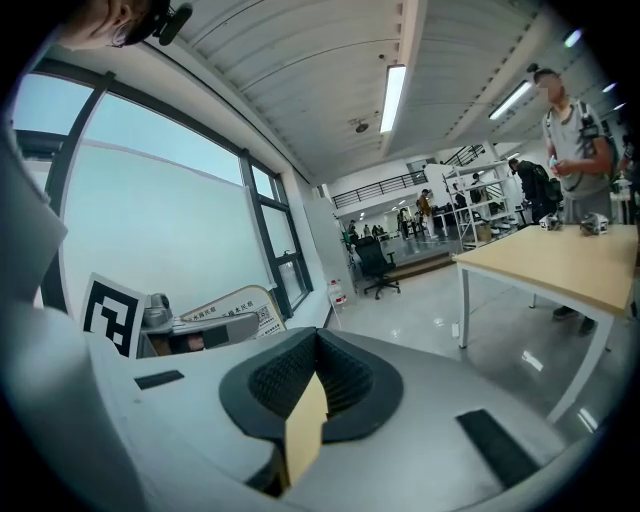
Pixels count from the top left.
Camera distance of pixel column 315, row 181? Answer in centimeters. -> 349.9 cm
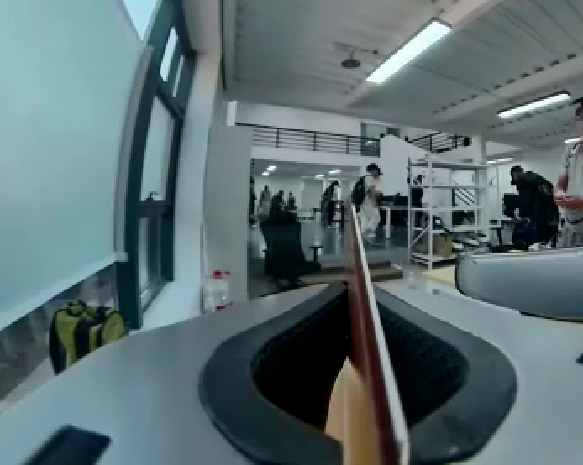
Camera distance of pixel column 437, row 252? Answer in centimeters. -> 381.7 cm
